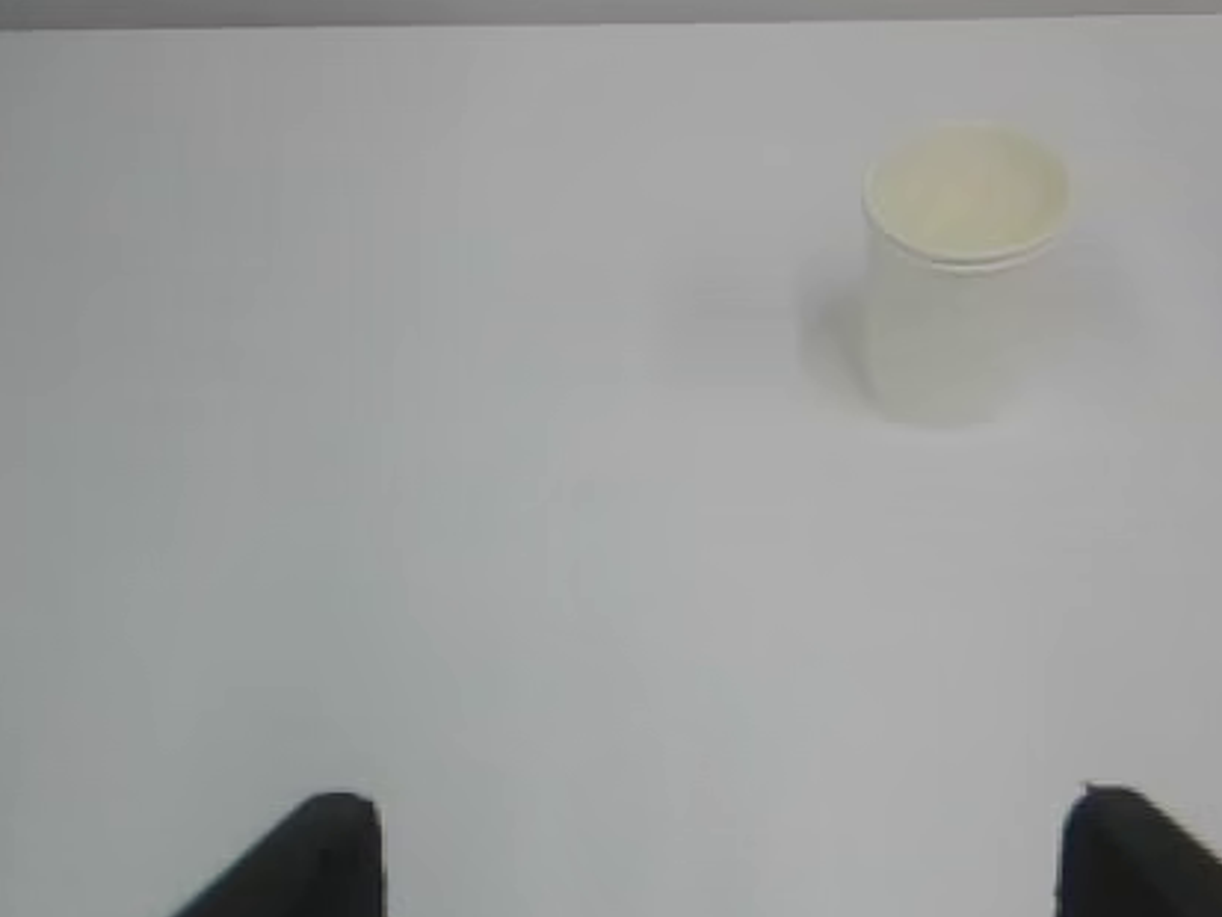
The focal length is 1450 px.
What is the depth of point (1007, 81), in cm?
66.1
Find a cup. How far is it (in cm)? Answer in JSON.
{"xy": [969, 202], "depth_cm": 51.4}
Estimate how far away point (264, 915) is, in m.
0.10
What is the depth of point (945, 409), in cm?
51.3
